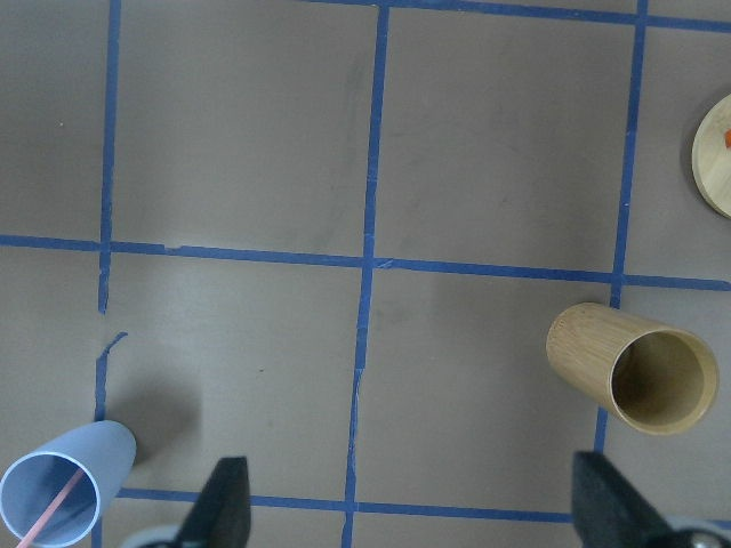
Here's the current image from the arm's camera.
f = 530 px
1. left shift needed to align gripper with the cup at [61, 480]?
yes
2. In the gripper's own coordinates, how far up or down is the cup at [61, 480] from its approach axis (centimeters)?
down by 16.2
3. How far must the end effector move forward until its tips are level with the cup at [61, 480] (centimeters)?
29.9
